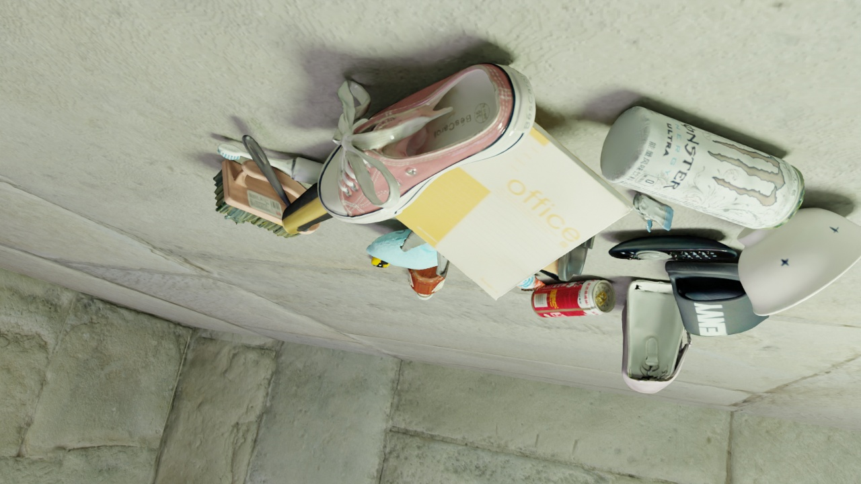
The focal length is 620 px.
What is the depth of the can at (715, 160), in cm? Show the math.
Edge pixels: (606, 136), (797, 208)
True size across the view ≈ 15.6 cm
Size in pixels = √((797 - 606)² + (208 - 136)²) = 204 px
Depth = focal length · true size / size in pixels = 620 · 15.6 / 204 = 47.4 cm
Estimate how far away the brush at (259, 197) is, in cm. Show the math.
Edge pixels: (221, 163), (306, 189)
True size across the view ≈ 10.7 cm
Size in pixels = √((306 - 221)² + (189 - 163)²) = 89 px
Depth = focal length · true size / size in pixels = 620 · 10.7 / 89 = 74.5 cm
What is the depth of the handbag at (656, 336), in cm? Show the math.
Edge pixels: (655, 280), (655, 393)
True size across the view ≈ 17.2 cm
Size in pixels = 393 - 280 = 113 px
Depth = focal length · true size / size in pixels = 620 · 17.2 / 113 = 94.4 cm
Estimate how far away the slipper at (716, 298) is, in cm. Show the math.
Edge pixels: (666, 263), (768, 316)
True size across the view ≈ 14.6 cm
Size in pixels = √((768 - 666)² + (316 - 263)²) = 115 px
Depth = focal length · true size / size in pixels = 620 · 14.6 / 115 = 78.7 cm
